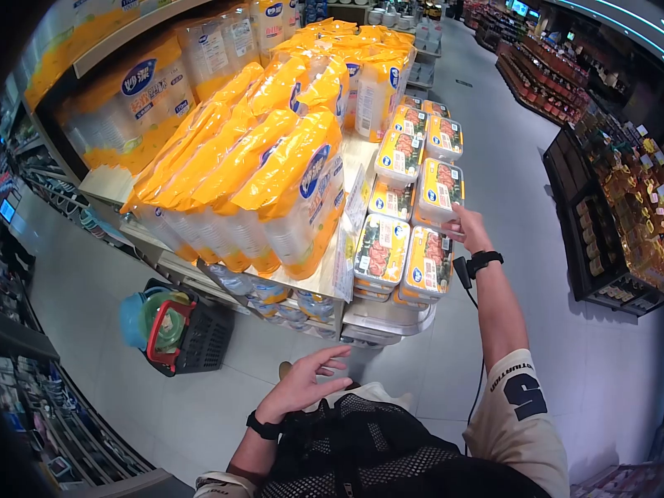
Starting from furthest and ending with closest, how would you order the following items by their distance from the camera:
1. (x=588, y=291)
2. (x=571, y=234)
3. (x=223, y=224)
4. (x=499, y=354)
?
(x=571, y=234)
(x=588, y=291)
(x=223, y=224)
(x=499, y=354)

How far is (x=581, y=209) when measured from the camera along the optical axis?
61.98 inches

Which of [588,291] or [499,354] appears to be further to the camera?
[588,291]

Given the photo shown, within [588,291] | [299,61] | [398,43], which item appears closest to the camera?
[299,61]

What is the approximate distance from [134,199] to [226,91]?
347 millimetres

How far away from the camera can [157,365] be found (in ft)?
2.366

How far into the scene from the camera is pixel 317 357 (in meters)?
0.377

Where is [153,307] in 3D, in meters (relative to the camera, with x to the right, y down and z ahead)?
(-0.731, 0.233, 0.830)

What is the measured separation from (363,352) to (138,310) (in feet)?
3.588

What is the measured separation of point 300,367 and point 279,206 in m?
0.241

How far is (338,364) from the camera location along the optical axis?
1.435 ft

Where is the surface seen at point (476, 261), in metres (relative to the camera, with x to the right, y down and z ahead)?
(0.283, 0.025, 0.444)

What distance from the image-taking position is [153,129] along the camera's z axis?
1.462ft

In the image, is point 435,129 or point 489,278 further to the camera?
point 435,129

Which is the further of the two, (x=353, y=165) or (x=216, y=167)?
(x=353, y=165)

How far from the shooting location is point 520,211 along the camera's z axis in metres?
1.819

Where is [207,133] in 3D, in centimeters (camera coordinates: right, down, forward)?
(-25.8, -23.1, 43.6)

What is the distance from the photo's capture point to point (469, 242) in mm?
480

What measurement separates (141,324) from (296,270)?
29.20 inches

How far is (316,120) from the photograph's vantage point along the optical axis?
1.438 feet

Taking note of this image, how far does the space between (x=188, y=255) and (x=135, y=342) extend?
2.215 ft

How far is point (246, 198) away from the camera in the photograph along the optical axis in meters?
0.345

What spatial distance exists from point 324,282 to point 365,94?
529mm
